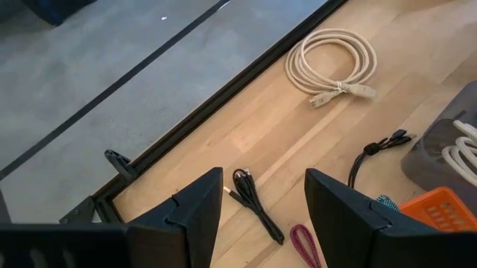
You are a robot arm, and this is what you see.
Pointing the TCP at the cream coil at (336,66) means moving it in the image up.
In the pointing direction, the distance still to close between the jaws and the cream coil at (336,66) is 36.4 cm.
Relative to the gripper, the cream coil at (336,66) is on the right.
